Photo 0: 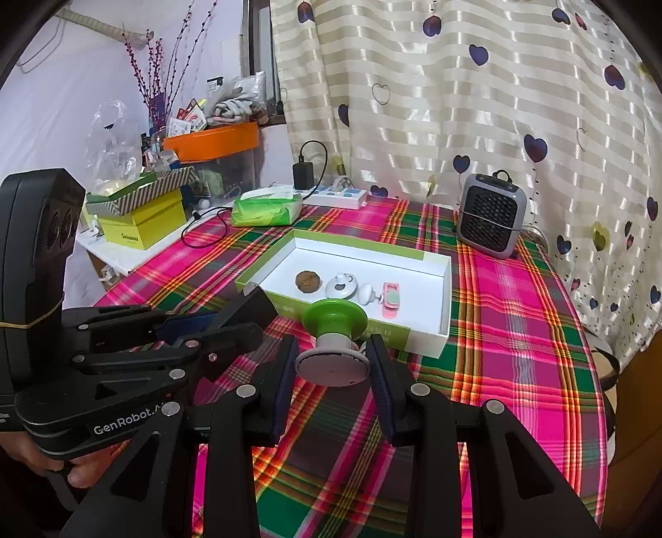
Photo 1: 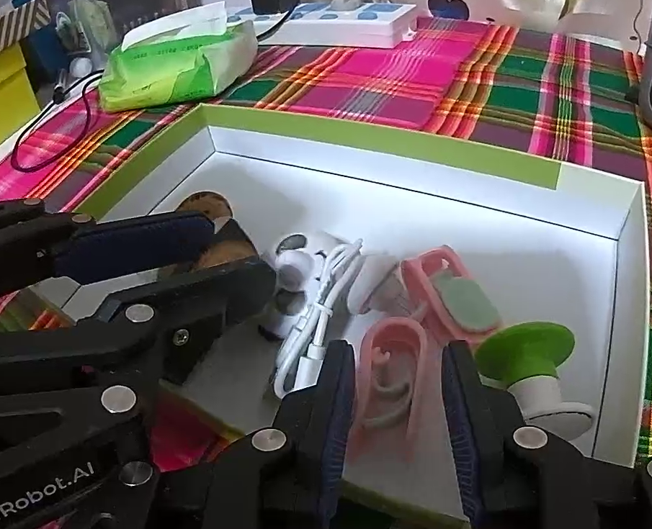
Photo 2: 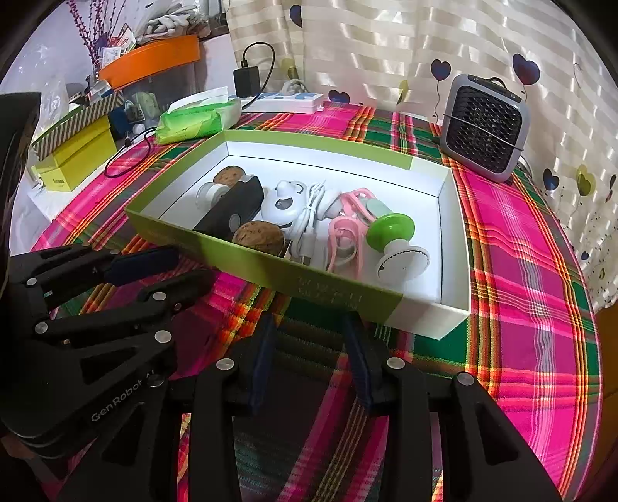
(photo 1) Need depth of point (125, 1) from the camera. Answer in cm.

That's 46.1cm.

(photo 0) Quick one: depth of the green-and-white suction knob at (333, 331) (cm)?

About 11.5cm from the camera.

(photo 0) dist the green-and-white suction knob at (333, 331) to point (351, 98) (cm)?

55.5cm

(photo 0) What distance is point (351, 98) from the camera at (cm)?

Maybe 46.7cm.

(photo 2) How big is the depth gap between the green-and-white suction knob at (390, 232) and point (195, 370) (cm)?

By about 2.6cm.

